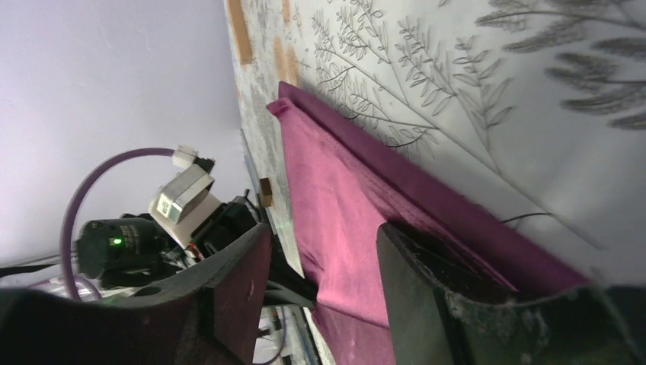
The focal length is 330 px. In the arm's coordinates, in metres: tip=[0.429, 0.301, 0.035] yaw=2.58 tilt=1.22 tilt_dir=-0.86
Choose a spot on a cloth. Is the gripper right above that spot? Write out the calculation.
Cloth: at (359, 188)
Where the gripper would land: (374, 213)
Error right in the picture ≈ -0.015 m
Error up in the picture ≈ 0.005 m
Picture right, in the arm's axes = (cos(yaw), sin(yaw)) = (cos(2.58), sin(2.58)) = (-0.846, 0.533)
Picture up, in the arm's axes = (-sin(yaw), cos(yaw)) = (-0.533, -0.846)
Move = error right × picture right + error up × picture up = -0.015 × (-0.846, 0.533) + 0.005 × (-0.533, -0.846) = (0.010, -0.012) m
Target = tip + move = (0.429, 0.301) + (0.010, -0.012) = (0.439, 0.289) m
Length of the move = √(0.010² + (-0.012)²) = 0.016 m
Lined up (within 0.02 m)? 0.016 < 0.02, so yes
